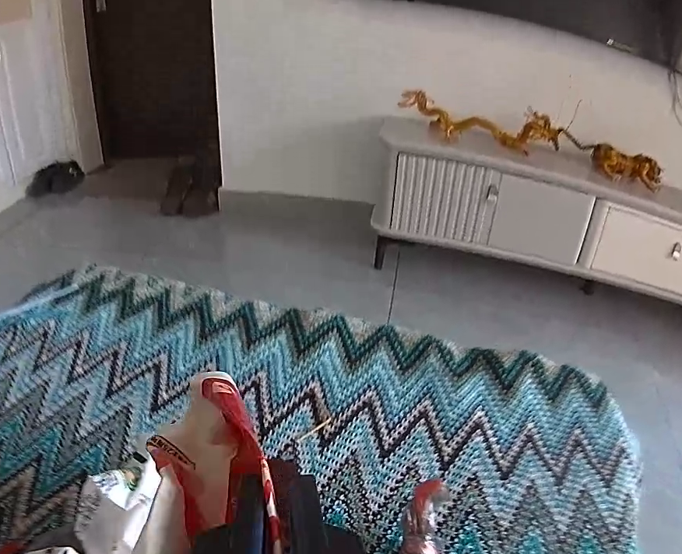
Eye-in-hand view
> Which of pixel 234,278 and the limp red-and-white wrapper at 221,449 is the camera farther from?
pixel 234,278
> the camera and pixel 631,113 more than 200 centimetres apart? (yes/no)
no
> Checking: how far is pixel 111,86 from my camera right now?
221.2 centimetres
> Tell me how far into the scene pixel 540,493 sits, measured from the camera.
28.3 centimetres
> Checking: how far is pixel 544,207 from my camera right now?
129.2 centimetres
